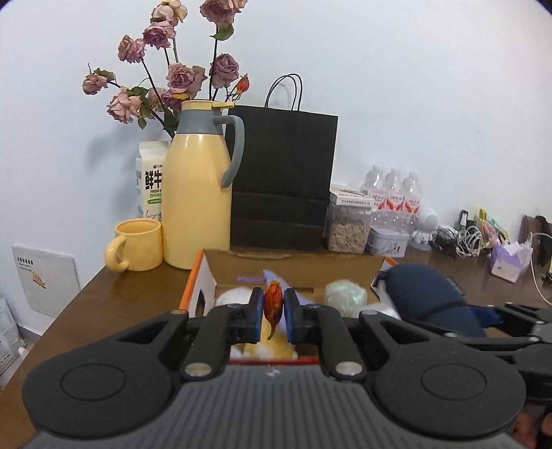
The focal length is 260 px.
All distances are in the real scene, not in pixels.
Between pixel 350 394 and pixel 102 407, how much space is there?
5.7 cm

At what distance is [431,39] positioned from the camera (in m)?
0.547

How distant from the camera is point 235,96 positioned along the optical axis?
410 mm

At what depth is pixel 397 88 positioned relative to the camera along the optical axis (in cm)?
60.9

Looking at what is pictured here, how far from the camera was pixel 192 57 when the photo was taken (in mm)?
553

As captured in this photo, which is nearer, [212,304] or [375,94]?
[212,304]

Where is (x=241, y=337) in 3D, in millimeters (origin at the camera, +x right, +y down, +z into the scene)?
(-13, 41, 92)

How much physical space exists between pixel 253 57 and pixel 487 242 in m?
0.954

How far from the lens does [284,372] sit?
5.9 cm

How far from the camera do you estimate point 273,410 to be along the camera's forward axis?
0.045 metres

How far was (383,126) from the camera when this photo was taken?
25.50 inches

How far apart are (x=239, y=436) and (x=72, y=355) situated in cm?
5.3

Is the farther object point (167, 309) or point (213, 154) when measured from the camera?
point (213, 154)

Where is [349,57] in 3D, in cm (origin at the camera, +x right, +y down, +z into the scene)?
(20.9, -48.1, 57.7)

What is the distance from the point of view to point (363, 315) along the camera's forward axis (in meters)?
0.092

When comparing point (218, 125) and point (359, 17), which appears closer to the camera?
point (218, 125)

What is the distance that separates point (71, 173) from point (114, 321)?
0.620m

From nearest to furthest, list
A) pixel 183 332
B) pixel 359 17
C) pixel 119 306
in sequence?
pixel 183 332 < pixel 119 306 < pixel 359 17

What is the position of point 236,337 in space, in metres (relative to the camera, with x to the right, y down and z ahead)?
(-0.014, 0.041, 0.092)

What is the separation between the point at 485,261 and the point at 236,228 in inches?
31.53

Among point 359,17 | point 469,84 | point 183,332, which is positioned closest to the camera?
point 183,332

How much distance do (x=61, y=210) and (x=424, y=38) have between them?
4.359 ft

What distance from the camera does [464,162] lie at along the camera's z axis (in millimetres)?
690
